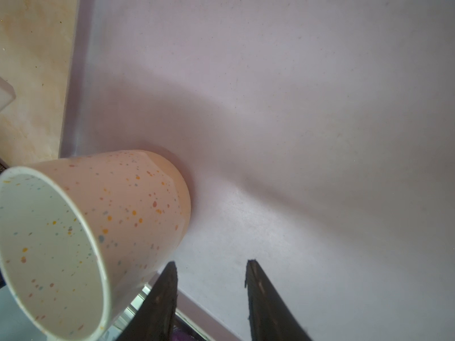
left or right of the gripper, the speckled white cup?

My answer: left.

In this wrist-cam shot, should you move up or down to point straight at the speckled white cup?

Up in the wrist-cam view.

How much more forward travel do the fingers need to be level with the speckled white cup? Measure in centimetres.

Close to 2.4 centimetres.

